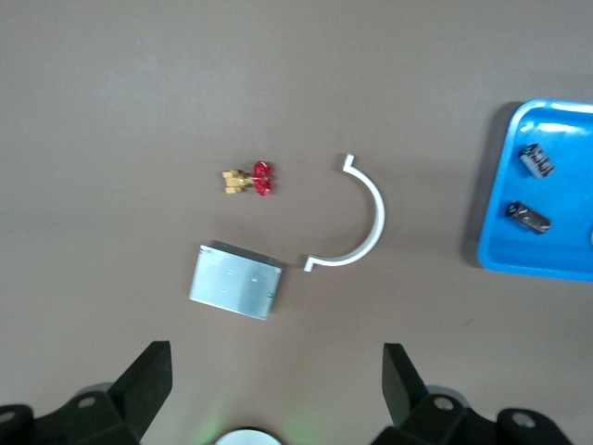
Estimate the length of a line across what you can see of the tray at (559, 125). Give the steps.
Physical span ≈ 26.4 cm
Edge pixels: (534, 274), (553, 99)
Span in the image = √((553 - 534)² + (274 - 99)²) = 176 px
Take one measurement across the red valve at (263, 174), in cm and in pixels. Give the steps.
Physical span ≈ 5.0 cm
Edge pixels: (263, 161), (263, 195)
Span in the image = 195 - 161 = 34 px
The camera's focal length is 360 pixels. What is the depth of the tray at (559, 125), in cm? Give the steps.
Depth = focal length · physical span / span in the image = 360 · 26.4 / 176 = 54.0 cm
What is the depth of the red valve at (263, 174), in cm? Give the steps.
Depth = focal length · physical span / span in the image = 360 · 5.0 / 34 = 52.9 cm
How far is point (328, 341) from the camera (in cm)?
64.6
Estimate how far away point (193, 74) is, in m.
0.53
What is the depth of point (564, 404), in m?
0.67
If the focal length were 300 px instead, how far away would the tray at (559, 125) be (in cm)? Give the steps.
Depth = focal length · physical span / span in the image = 300 · 26.4 / 176 = 45.0 cm
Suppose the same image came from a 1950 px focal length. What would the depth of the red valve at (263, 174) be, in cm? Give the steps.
Depth = focal length · physical span / span in the image = 1950 · 5.0 / 34 = 286.8 cm
